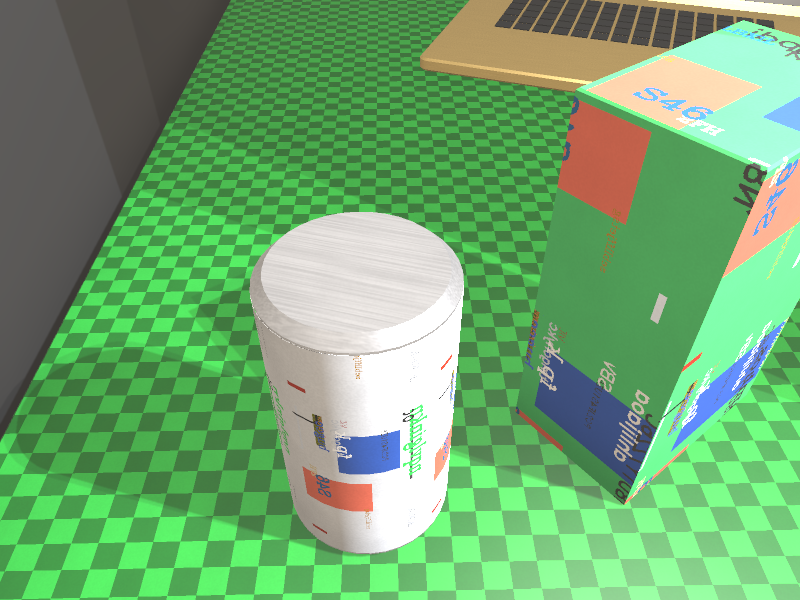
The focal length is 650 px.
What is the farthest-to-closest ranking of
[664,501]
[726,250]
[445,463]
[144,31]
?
[144,31], [664,501], [445,463], [726,250]

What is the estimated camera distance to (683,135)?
7.11 inches

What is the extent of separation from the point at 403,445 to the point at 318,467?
0.102 ft

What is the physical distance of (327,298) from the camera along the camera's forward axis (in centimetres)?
18.9

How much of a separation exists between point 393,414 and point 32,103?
287 millimetres

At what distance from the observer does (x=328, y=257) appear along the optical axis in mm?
203

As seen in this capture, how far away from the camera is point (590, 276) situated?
23.2 cm

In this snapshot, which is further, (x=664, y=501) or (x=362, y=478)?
(x=664, y=501)

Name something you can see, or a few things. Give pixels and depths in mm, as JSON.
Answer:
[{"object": "box", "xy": [667, 253], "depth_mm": 201}]

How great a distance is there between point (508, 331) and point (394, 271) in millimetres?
167

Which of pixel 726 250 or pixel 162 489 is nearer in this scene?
pixel 726 250

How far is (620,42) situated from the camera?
62.3cm

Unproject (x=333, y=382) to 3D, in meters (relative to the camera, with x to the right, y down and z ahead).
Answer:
(-0.019, 0.024, 0.187)

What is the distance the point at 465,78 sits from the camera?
0.59 m

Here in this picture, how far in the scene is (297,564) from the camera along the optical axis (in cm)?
25.5

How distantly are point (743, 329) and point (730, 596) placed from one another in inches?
3.98

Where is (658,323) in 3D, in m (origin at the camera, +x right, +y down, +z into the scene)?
(0.086, 0.008, 0.216)

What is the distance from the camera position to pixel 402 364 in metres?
0.18
